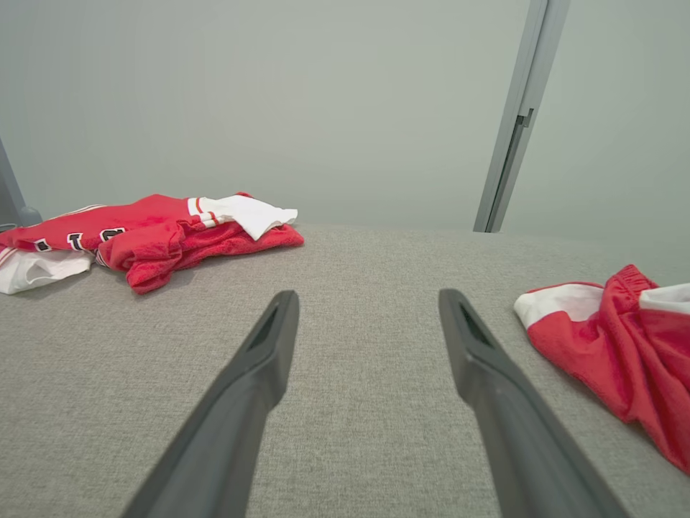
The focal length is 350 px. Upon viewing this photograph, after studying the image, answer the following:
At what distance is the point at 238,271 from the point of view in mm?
345

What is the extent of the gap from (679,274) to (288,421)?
1.563ft

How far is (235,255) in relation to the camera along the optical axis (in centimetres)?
37.4

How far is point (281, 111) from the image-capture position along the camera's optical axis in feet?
2.227

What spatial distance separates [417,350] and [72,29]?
780mm

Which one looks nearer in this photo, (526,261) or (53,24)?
(526,261)

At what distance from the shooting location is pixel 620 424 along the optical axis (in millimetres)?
200

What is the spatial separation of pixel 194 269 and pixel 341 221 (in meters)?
0.459

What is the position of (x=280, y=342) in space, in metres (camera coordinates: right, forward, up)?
(-0.016, 0.089, -0.021)

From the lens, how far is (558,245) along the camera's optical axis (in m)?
0.435

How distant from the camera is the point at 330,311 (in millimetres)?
290

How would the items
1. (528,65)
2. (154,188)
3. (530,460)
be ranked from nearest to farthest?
(530,460)
(528,65)
(154,188)

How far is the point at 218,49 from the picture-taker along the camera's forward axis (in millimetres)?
635

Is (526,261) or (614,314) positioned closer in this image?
(614,314)

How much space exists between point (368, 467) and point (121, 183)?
792mm

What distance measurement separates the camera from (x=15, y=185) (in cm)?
77.4

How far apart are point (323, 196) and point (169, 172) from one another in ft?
1.013

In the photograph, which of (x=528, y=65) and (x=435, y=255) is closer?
(x=435, y=255)

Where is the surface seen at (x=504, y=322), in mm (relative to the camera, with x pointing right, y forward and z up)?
(132, 280, -53)

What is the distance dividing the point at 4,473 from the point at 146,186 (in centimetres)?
67.7

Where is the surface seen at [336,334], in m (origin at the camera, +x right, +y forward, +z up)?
(-0.006, 0.267, -0.058)

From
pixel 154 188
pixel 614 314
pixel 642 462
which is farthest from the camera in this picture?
pixel 154 188

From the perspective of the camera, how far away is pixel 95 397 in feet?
0.723
